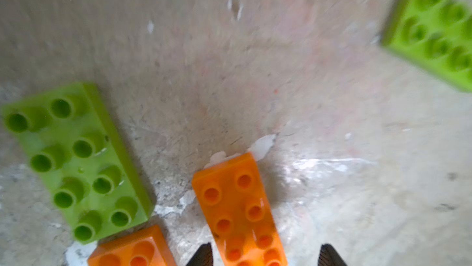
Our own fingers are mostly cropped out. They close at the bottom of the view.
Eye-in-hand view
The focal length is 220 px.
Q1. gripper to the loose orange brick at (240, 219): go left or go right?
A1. left

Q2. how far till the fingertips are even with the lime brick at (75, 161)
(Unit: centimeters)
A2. 1.6

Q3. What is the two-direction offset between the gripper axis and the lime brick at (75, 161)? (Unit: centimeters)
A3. 8.2 to the left / 3.6 up

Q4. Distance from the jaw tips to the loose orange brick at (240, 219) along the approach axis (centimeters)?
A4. 1.5

